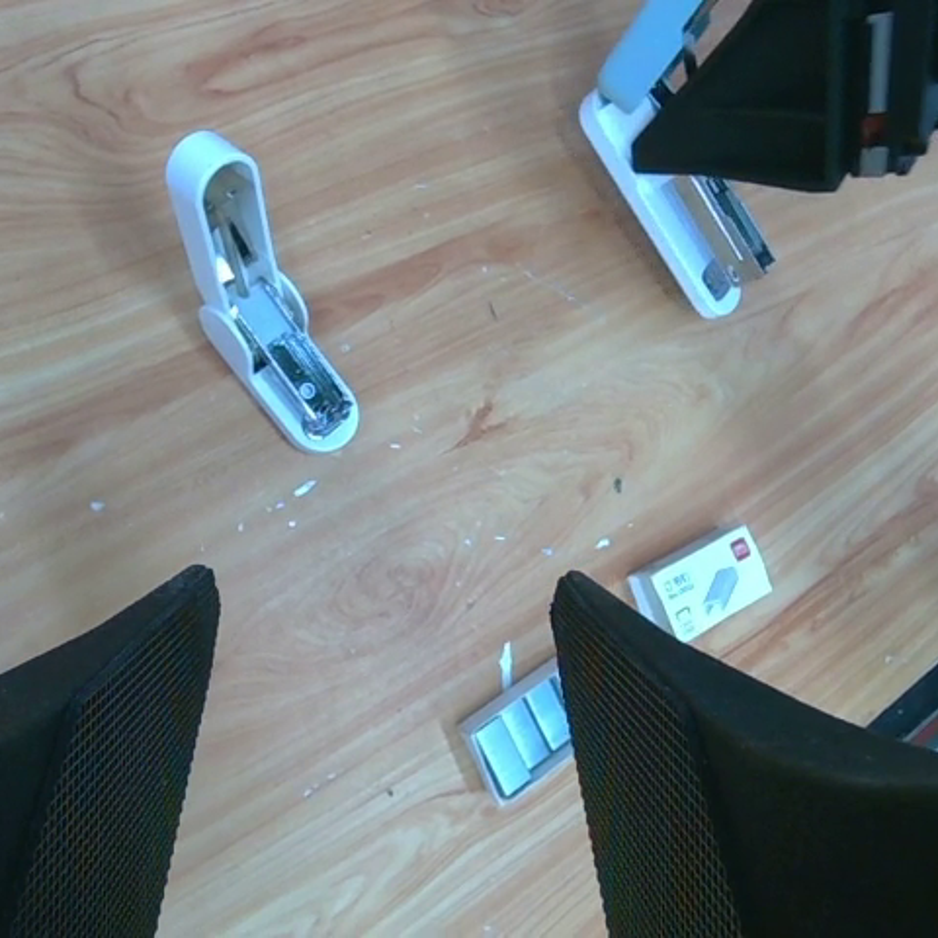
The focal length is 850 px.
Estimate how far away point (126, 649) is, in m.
0.102
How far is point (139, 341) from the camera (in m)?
0.284
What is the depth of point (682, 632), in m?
0.331
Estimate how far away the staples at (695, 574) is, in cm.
34.2
